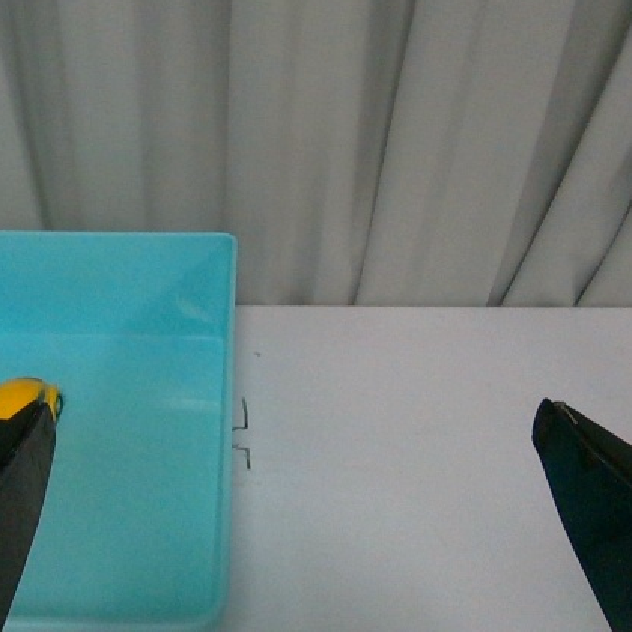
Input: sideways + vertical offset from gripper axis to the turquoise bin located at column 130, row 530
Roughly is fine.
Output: Left by 3 in, down by 10 in.
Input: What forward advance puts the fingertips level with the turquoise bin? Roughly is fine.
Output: Approximately 6 in.
